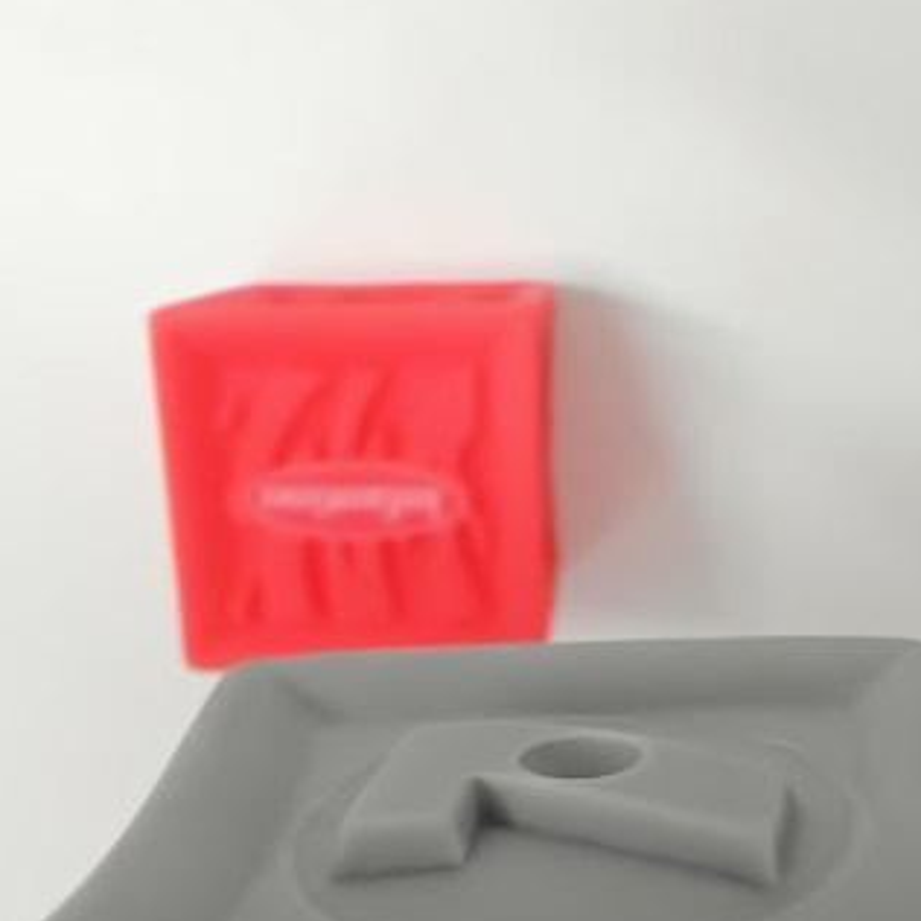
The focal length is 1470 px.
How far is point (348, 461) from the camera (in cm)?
21.5
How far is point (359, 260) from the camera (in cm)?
25.7
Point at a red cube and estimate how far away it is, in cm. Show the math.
Pixel: (357, 429)
Endpoints: (170, 482), (548, 449)
Size in the image = √((548 − 170)² + (482 − 449)²) = 379 px
Physical size ≈ 5.5 cm
Distance from the camera = focal length × physical size / size in the image = 1470 × 5.5 / 379 = 21.3 cm
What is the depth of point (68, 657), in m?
0.277
